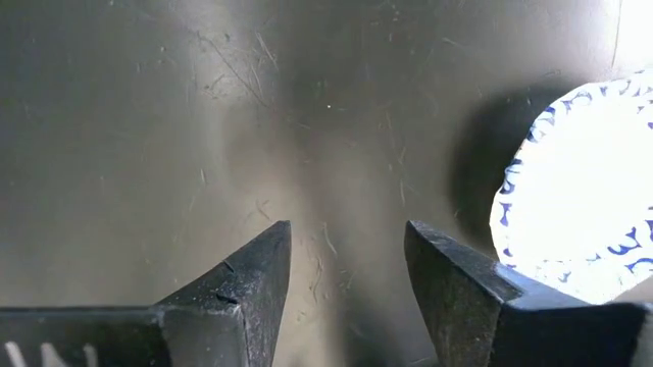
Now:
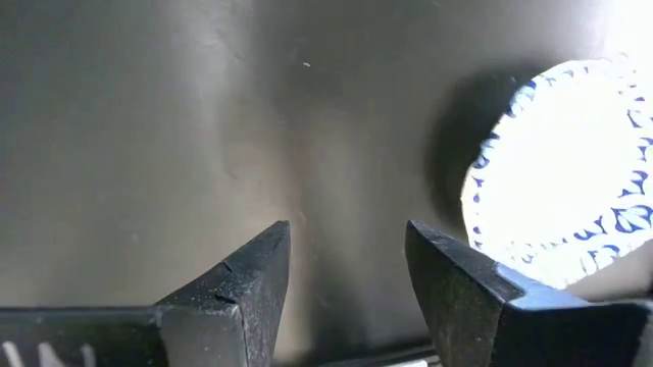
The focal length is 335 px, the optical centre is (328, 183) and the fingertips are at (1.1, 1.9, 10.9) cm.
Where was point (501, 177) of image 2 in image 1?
[528, 199]
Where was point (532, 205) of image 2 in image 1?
[560, 222]
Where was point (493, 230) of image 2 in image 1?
[524, 251]
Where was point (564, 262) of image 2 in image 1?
[600, 278]
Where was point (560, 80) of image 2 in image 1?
[578, 103]
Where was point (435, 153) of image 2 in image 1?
[456, 177]
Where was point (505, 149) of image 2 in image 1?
[531, 173]
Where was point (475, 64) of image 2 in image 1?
[489, 89]
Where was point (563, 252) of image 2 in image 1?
[598, 267]
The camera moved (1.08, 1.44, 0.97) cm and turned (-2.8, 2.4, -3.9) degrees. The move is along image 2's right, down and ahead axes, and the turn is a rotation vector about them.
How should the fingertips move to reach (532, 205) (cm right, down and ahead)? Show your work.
Match in image 1: (560, 222)
Lens distortion: small, but the parallax is too slight for a reliable depth
Depth by eye ≈ 28.8 cm
Right of the camera ≈ 17.7 cm
Down from the camera ≈ 1.9 cm
From the fingertips = (right, down, depth) - fingertips = (17.7, 1.9, 28.8) - (1.1, 1.9, 10.9) = (16.6, 0.0, 17.9) cm
Would the fingertips close on that exact spot? no
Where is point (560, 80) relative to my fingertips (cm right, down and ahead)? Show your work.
Match in image 1: (578, 103)
Lens distortion: small
Corrected for the turn = (578, 103) rotated by (2.8, -2.4, 3.9) degrees = (565, 105)
Parallax in y = 105 - 80 = 25 px
Pixels from centre = 105 - 183 = -78 px
Depth = (focal length × move down - pixels from centre × move ahead) / parallax = (335 × 1.44 - (-78) × 0.97) / 25 = (482.4 - (-75.66)) / 25 = 558.06 / 25 = 22.3 cm
Right of the camera ≈ 15.7 cm
Down from the camera ≈ -7.0 cm
From the fingertips = (right, down, depth) - fingertips = (15.7, -7.0, 22.3) - (1.1, 1.9, 10.9) = (14.6, -8.9, 11.4) cm
Would the fingertips close on that exact spot? no
